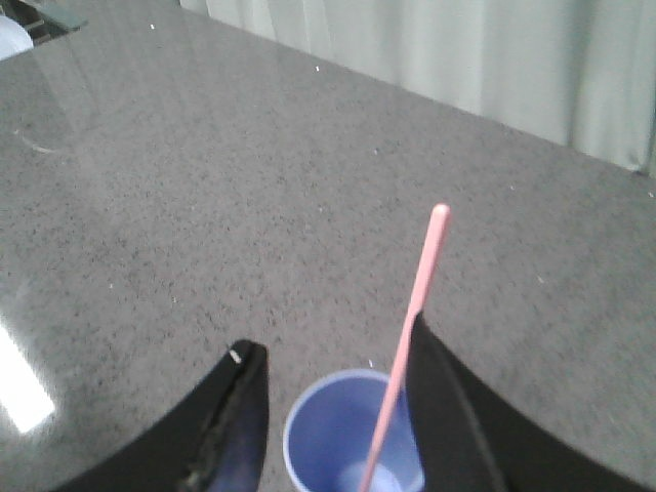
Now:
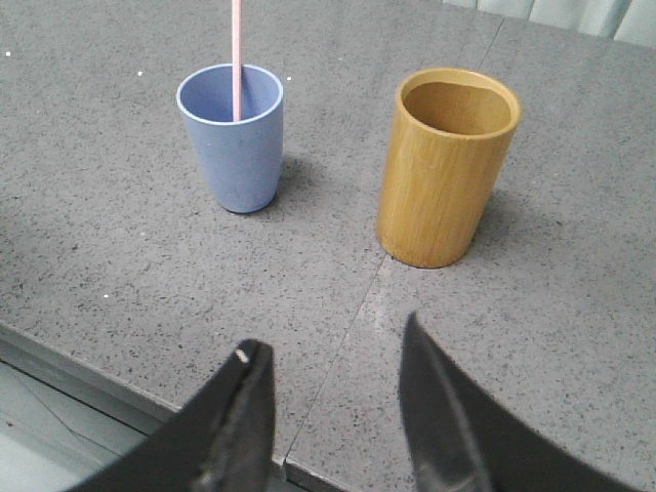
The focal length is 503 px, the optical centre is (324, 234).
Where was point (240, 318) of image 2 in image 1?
out of view
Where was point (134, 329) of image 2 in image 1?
out of view
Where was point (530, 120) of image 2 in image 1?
out of view
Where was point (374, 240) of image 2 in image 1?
out of view
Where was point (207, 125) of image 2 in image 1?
out of view
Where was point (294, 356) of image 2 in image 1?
out of view
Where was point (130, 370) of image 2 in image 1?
out of view
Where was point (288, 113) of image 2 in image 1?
hidden
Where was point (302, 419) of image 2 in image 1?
out of view
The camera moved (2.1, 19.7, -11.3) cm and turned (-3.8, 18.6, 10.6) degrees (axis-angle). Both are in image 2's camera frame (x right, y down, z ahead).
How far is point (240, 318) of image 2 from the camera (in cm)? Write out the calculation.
Match in image 1: out of view, so can't triangulate
Depth by eye ≈ 37.1 cm
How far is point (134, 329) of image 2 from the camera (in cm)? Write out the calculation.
Match in image 1: out of view, so can't triangulate
Depth by eye ≈ 36.3 cm
